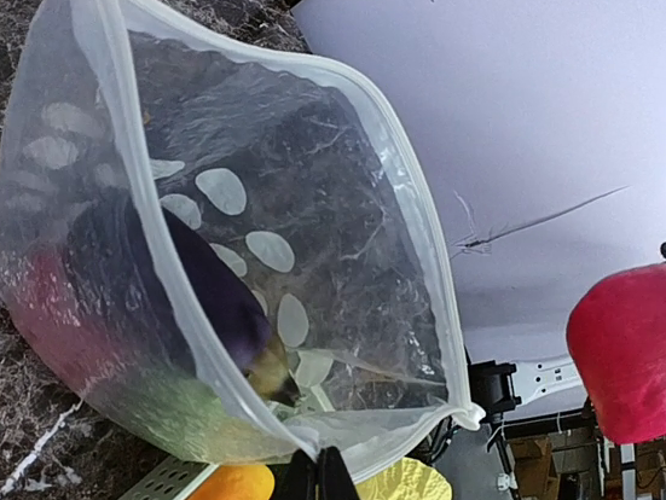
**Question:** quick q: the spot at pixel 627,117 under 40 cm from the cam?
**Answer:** nope

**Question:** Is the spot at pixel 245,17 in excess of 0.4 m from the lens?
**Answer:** yep

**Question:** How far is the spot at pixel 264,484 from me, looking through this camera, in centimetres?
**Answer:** 25.2

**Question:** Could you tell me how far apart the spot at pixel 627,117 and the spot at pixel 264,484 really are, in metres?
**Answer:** 0.703

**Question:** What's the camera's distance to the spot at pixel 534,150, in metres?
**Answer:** 0.631

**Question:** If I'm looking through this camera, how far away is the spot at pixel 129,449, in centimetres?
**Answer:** 26.6

